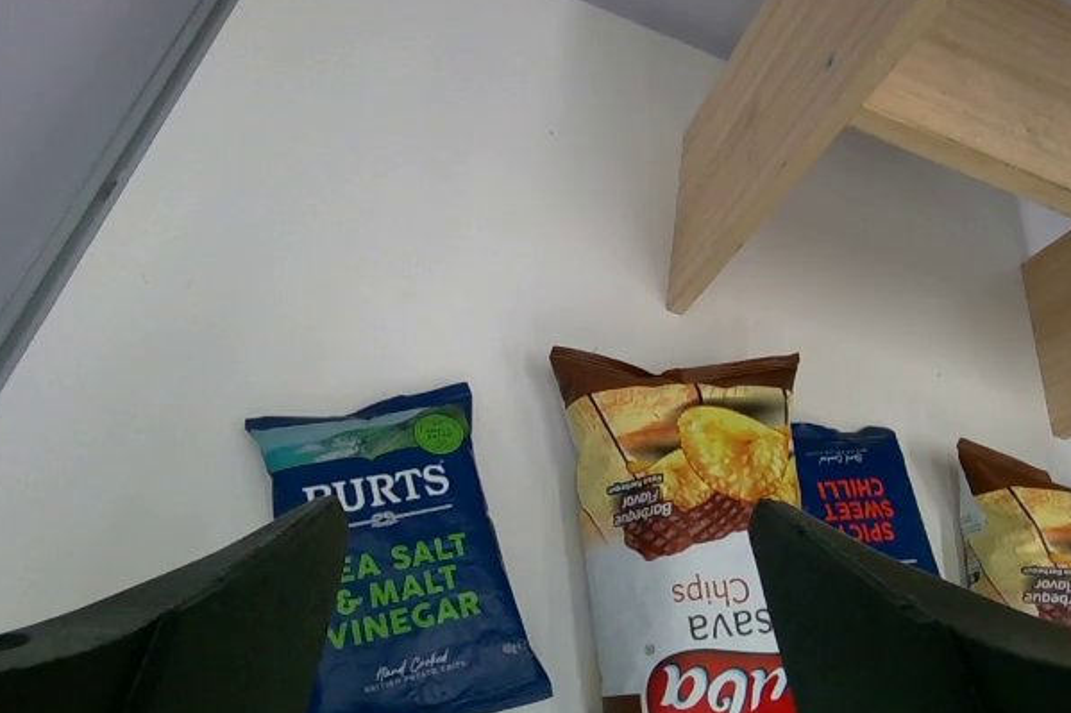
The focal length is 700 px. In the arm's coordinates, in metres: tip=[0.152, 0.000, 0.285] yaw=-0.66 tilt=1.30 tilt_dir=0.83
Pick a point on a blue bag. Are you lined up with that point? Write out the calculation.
Blue bag: pixel (426, 649)
Spot straight below the gripper: (420, 648)
Gap right in the picture ≈ 0.004 m
Gap up in the picture ≈ 0.000 m
Picture right, in the arm's axes = (cos(yaw), sin(yaw)) = (cos(-0.66), sin(-0.66)) = (0.790, -0.613)
Picture up, in the arm's axes = (-sin(yaw), cos(yaw)) = (0.613, 0.790)
Move = gap right × picture right + gap up × picture up = 0.004 × (0.790, -0.613) + 0.000 × (0.613, 0.790) = (0.003, -0.002) m
Goal = tip + move = (0.152, 0.000) + (0.003, -0.002) = (0.155, -0.002) m
Length of the move = √(0.003² + (-0.002)²) = 0.004 m
Lined up (within 0.02 m)? 0.004 < 0.02, so yes
